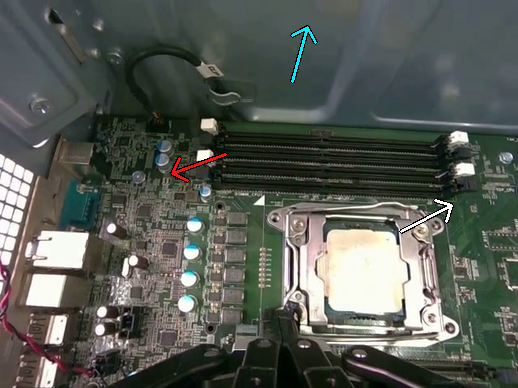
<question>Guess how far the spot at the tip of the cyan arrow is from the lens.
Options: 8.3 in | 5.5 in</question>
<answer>5.5 in</answer>
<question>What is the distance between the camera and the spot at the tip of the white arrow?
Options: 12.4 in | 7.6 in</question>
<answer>7.6 in</answer>
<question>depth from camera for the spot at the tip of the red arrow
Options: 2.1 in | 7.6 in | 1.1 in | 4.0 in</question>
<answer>7.6 in</answer>
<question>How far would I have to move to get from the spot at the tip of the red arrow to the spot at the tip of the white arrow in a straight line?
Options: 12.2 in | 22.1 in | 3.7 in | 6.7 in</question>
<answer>6.7 in</answer>
